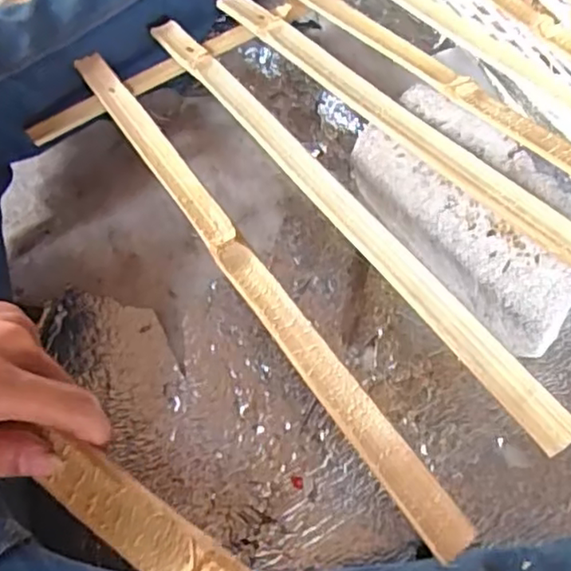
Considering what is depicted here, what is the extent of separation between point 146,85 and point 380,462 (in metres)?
0.407

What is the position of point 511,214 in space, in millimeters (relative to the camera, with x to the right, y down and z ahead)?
(168, -53, 444)

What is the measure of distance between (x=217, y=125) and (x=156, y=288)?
0.179 m

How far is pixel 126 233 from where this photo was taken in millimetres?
608

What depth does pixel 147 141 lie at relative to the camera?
535 millimetres

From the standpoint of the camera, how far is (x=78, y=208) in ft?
2.072

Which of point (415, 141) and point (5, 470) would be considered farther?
point (415, 141)

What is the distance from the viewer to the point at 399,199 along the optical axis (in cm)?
49.5

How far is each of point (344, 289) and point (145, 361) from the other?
0.178 meters

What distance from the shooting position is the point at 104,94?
576 mm

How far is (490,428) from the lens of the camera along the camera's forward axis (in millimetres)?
497

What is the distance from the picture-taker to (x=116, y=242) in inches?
23.94

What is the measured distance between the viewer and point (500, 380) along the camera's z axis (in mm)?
359

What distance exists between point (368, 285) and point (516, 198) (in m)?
0.163

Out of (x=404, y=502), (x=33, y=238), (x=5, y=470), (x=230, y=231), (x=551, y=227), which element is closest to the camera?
(x=5, y=470)

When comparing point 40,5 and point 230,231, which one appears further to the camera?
point 40,5

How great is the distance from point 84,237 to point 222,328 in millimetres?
162

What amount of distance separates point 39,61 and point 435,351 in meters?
0.439

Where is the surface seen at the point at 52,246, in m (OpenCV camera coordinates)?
(-0.212, -0.040, 0.610)

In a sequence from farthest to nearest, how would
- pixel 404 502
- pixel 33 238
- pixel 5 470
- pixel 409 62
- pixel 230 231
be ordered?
1. pixel 33 238
2. pixel 409 62
3. pixel 230 231
4. pixel 404 502
5. pixel 5 470

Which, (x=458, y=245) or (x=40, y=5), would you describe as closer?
(x=458, y=245)

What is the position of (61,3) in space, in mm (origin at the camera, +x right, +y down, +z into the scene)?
(-214, -272, 599)

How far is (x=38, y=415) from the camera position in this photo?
310mm
